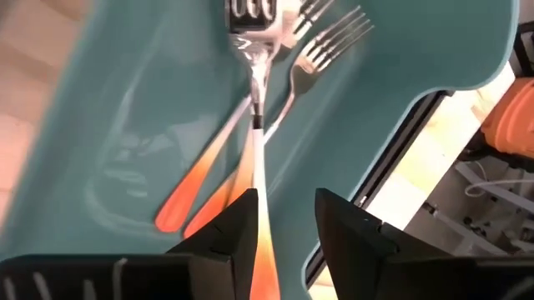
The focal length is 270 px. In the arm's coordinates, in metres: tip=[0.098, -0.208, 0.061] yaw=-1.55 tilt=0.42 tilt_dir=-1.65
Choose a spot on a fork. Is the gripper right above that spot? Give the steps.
Fork: at (321, 51)
Going straight down, the gripper lands at: (237, 142)
Offset right in the picture ≈ 0.054 m
Offset up in the picture ≈ 0.052 m
Picture right, in the arm's axes = (cos(yaw), sin(yaw)) = (cos(-1.55), sin(-1.55)) = (0.021, -1.000)
Picture up, in the arm's axes = (-sin(yaw), cos(yaw)) = (1.000, 0.021)
Move = offset right · picture right + offset up · picture up = 0.054 · (0.021, -1.000) + 0.052 · (1.000, 0.021) = (0.053, -0.053) m
Target = tip + move = (0.098, -0.208) + (0.053, -0.053) = (0.151, -0.261) m
Length of the move = √(0.053² + (-0.053)²) = 0.075 m
Lined up (within 0.02 m)? 0.075 ≥ 0.02, so no
